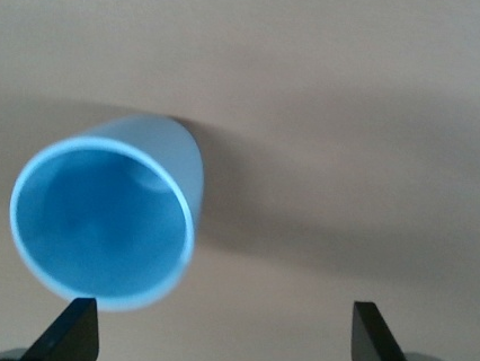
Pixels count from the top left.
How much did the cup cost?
Can't tell from the photo.
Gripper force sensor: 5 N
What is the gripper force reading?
The gripper force sensor reads 5 N.
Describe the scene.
A blue cup with its open end facing the camera is on the left, against a plain grey-beige surface. Soft shadows stretch to the right of it. Two dark gripper fingertips show at the bottom edge.
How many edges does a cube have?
Twelve edges.
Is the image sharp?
No, the image looks soft and somewhat blurry.
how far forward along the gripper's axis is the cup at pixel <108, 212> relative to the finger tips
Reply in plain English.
The cup at pixel <108, 212> is 3.7 in ahead.
